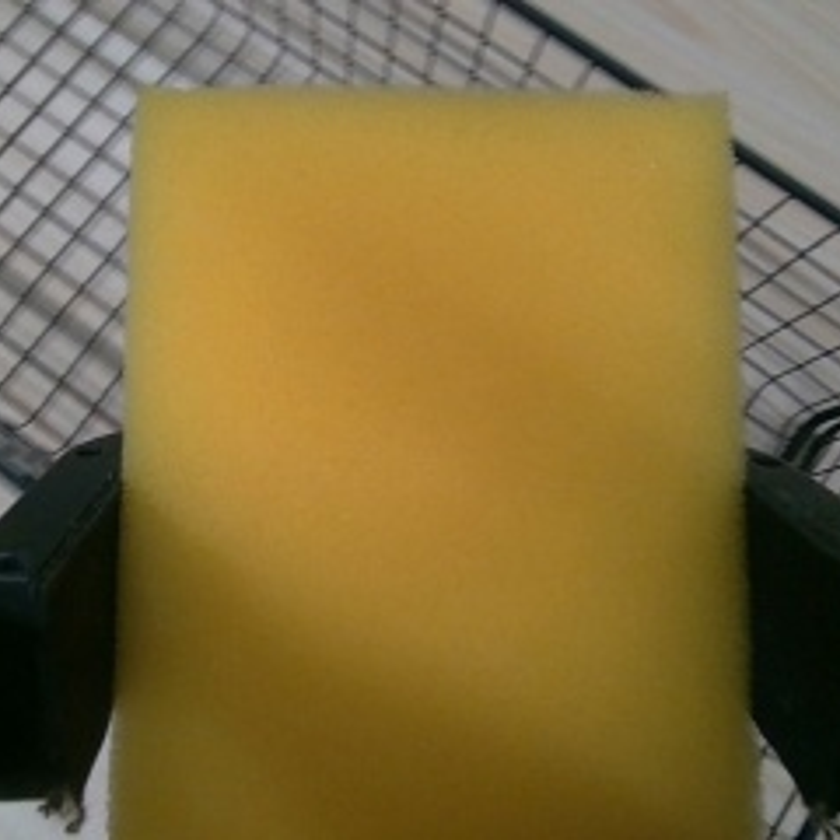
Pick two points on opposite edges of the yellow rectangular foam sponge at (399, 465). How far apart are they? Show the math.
Real size ~ 6.5 cm
Edge pixels: (127, 465), (740, 465)
Apparent size = 740 - 127 = 613 px
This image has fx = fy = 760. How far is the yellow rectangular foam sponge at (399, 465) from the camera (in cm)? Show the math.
Distance = focal length * real size / apparent size = 760 * 6.5 / 613 = 8.1 cm
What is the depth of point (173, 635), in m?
0.078
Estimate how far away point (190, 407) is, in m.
0.079
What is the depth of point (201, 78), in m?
0.246
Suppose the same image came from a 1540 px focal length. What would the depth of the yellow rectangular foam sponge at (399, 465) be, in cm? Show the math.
Distance = focal length * real size / apparent size = 1540 * 6.5 / 613 = 16.3 cm
